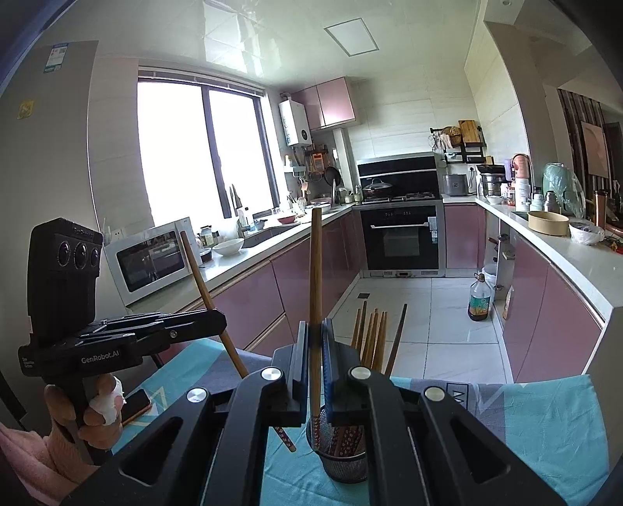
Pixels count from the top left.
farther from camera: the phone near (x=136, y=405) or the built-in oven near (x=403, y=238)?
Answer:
the built-in oven
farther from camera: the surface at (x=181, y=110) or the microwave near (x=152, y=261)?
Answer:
the surface at (x=181, y=110)
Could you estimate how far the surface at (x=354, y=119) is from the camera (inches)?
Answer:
about 83.9 in
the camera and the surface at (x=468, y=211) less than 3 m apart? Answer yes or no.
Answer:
yes
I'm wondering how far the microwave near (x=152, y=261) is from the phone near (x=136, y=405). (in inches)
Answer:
about 23.6 in
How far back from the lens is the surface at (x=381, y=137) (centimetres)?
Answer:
about 231.9 cm
